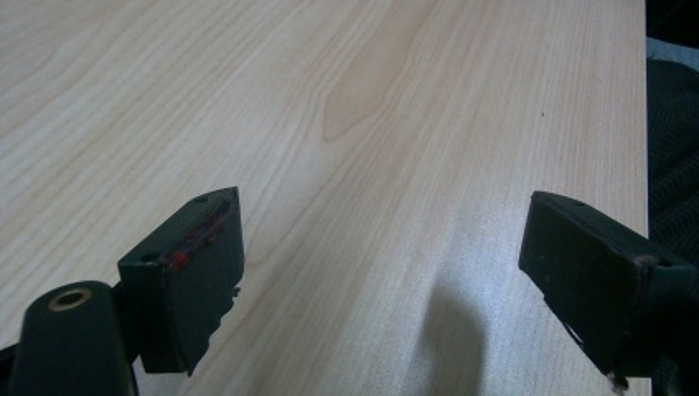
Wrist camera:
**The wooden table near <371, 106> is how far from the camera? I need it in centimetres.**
15.7

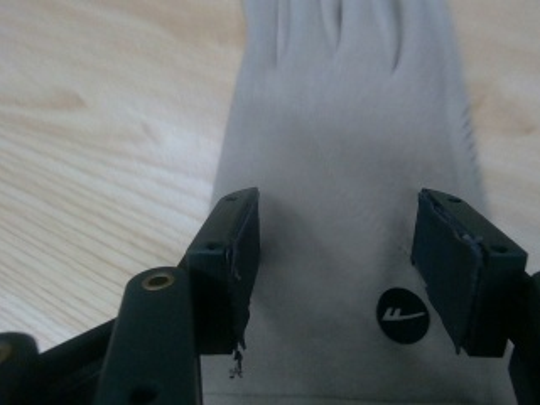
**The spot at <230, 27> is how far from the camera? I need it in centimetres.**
16.6

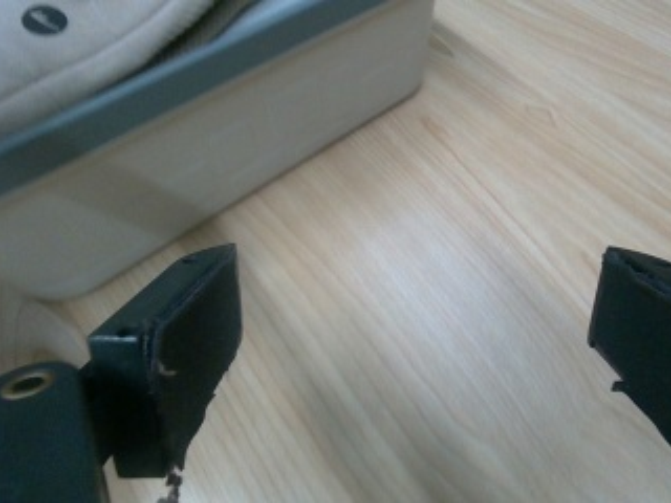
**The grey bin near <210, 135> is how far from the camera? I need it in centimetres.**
19.3

